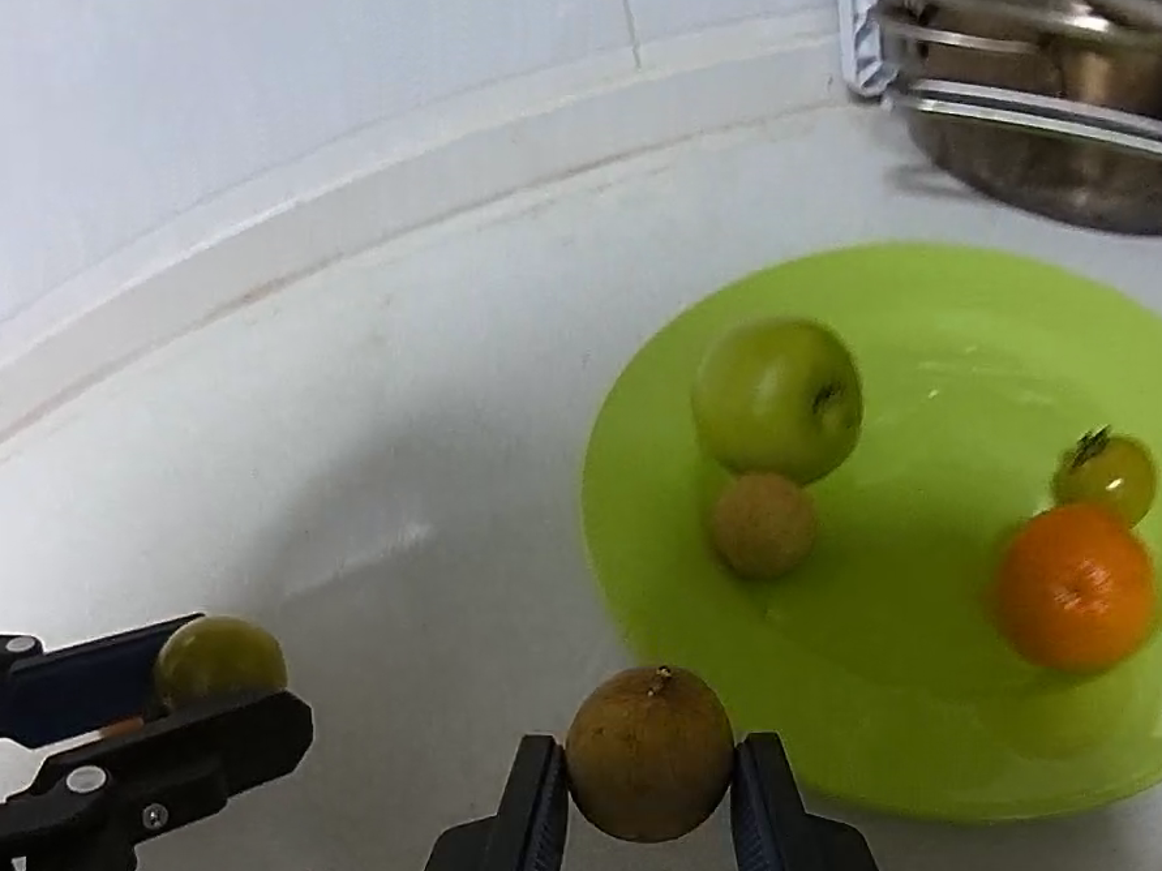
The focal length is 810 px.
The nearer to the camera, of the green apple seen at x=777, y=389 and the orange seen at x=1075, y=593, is the orange.
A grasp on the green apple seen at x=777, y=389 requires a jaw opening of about 4.8 cm.
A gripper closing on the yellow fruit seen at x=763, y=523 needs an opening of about 2.9 cm.
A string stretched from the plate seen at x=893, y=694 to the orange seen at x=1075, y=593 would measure 5.1 cm.
